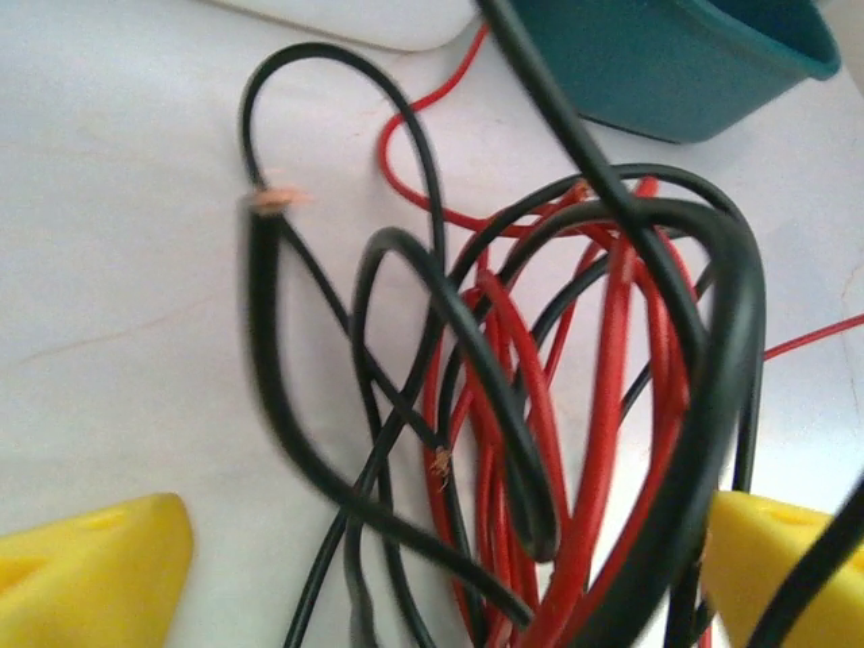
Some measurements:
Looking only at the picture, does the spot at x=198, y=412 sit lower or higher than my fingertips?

In the picture, the spot at x=198, y=412 appears higher than the fingertips.

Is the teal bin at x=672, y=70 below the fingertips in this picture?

No.

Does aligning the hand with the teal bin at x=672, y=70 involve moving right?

yes

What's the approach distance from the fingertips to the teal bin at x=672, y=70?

The teal bin at x=672, y=70: 0.16 m.

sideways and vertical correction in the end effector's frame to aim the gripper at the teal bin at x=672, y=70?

You'd move 0.09 m right and 0.07 m up.

